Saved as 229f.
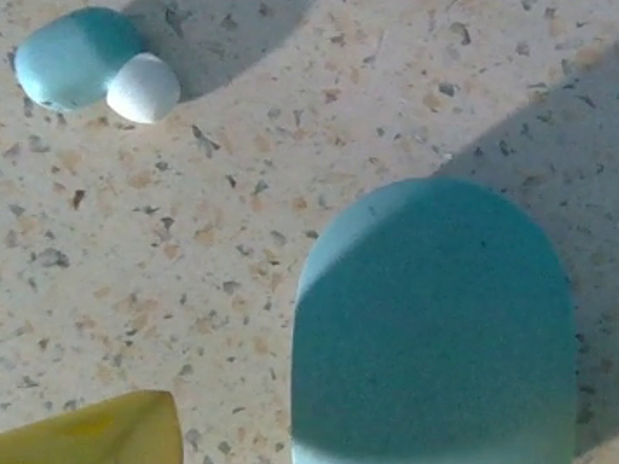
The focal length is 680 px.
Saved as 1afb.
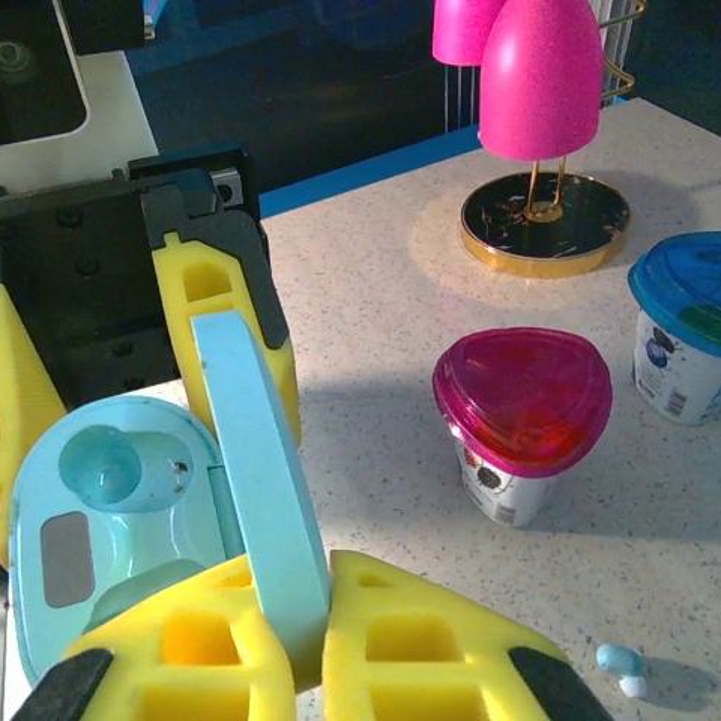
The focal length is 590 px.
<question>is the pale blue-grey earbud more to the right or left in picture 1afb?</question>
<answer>Right</answer>
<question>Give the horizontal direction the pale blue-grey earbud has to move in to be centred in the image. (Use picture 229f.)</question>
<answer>Right</answer>
